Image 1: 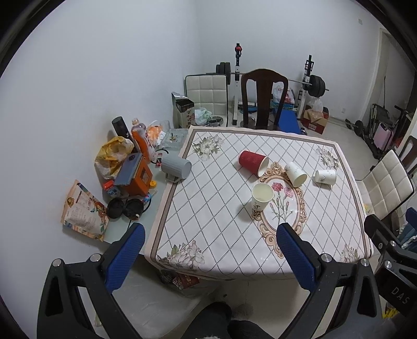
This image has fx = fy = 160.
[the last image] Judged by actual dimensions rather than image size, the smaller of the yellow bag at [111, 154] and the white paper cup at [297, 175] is the white paper cup.
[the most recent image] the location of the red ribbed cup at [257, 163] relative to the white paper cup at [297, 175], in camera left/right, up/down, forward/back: 16 cm left, 5 cm up and 4 cm forward
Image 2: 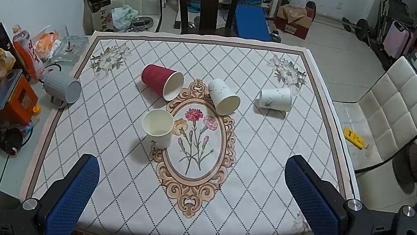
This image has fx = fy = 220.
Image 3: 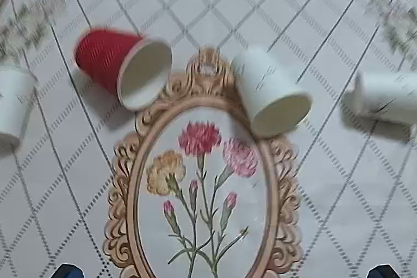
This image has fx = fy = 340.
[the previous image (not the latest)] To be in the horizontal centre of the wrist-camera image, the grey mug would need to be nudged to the right.
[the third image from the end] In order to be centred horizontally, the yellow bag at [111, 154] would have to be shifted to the right.
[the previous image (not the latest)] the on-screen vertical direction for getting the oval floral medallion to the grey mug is up
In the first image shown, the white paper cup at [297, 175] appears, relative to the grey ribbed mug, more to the right.
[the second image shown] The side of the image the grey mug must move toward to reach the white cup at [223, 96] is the right.
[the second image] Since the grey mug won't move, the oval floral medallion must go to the left in the image to meet it.
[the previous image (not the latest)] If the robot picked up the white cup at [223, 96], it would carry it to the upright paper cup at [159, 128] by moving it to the left in the frame.
